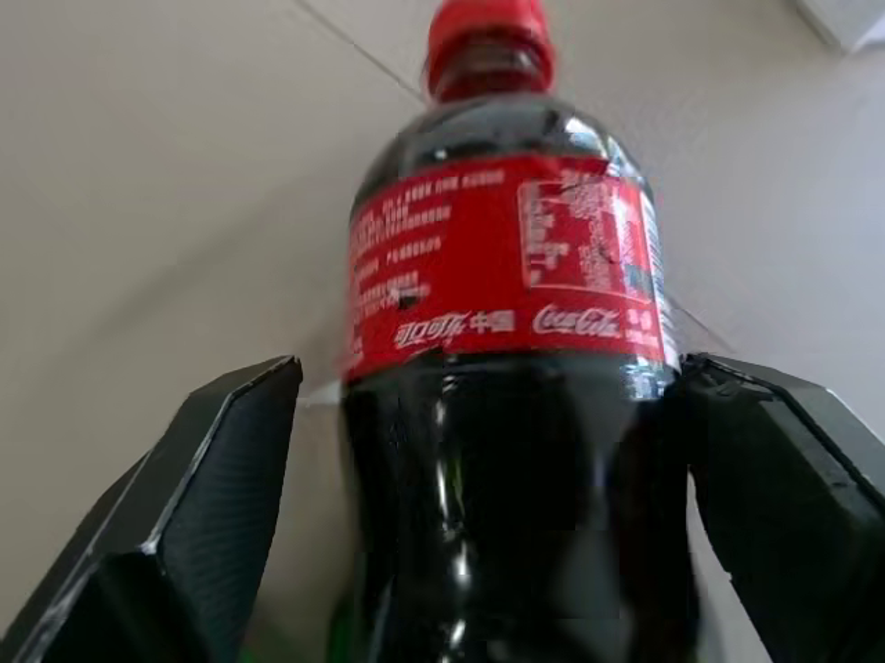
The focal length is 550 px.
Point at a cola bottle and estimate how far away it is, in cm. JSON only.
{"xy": [515, 359], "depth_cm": 7.5}
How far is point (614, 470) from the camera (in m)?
0.074
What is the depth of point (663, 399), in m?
0.081
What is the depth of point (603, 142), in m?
0.092
